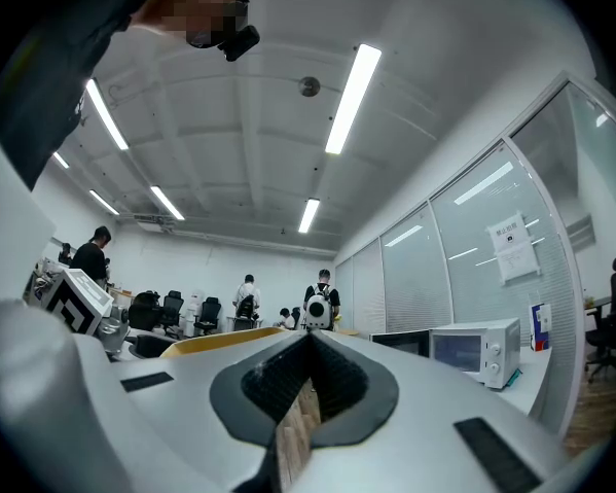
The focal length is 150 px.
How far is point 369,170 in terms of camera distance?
8.786ft

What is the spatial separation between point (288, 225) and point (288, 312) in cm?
221.6

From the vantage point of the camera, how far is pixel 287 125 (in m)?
2.125

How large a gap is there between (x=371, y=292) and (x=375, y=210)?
1.483 m

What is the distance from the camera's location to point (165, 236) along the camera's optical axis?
3.778 m

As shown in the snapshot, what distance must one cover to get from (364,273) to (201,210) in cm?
461.2

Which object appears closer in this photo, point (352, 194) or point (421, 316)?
point (421, 316)

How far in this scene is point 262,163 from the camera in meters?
2.822

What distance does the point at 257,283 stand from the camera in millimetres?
3910

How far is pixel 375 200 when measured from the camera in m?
2.741

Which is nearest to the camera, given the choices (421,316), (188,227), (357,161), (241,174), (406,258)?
(421,316)

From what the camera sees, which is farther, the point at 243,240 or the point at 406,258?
the point at 243,240

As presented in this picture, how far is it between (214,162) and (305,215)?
2234mm

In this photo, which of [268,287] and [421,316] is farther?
[268,287]

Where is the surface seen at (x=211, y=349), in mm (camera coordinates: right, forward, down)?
(-151, 191, 158)

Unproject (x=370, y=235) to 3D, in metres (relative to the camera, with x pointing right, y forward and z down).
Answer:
(1.163, 2.769, -0.216)

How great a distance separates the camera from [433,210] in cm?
147.2

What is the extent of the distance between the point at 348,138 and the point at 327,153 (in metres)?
0.471

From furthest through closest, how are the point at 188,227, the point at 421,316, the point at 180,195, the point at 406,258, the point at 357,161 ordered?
the point at 188,227 > the point at 180,195 > the point at 357,161 > the point at 406,258 > the point at 421,316

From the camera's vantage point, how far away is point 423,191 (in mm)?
1637

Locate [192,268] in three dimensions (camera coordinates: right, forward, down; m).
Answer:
(-3.144, 3.674, 0.563)

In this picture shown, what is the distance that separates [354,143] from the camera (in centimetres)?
225.8

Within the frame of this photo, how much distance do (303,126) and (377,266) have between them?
2.553 meters
